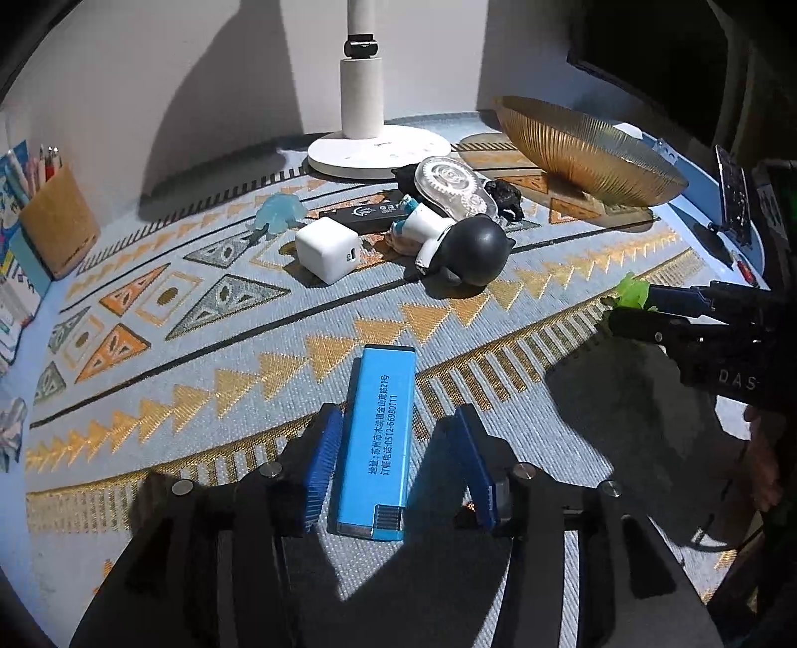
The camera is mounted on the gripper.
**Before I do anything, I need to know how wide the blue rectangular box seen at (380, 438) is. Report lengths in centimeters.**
2.4 cm, roughly.

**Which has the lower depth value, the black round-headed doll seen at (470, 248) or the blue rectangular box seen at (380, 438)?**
The closer one is the blue rectangular box.

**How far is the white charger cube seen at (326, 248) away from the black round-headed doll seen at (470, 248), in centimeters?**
It comes to 7.6 cm.

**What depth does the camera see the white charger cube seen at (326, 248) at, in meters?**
The depth is 0.156 m.

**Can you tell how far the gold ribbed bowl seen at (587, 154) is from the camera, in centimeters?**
19.6 cm, roughly.

